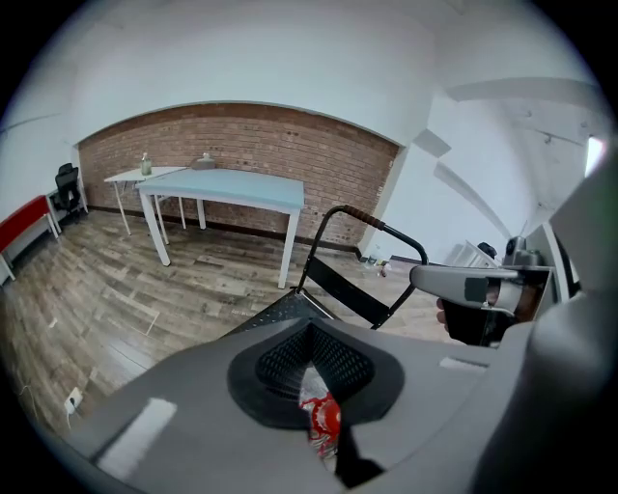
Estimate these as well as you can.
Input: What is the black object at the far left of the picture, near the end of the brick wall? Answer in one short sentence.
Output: It is a black office chair.
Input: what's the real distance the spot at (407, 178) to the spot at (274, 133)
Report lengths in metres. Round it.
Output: Around 1.4 meters
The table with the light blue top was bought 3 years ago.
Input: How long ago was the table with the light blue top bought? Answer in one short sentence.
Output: It was bought 3 years ago.
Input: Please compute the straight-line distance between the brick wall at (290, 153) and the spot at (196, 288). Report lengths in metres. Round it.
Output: Around 1.4 meters
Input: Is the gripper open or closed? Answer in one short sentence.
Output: The gripper looks closed on a red and white item.
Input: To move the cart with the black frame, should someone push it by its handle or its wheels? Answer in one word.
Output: Handle
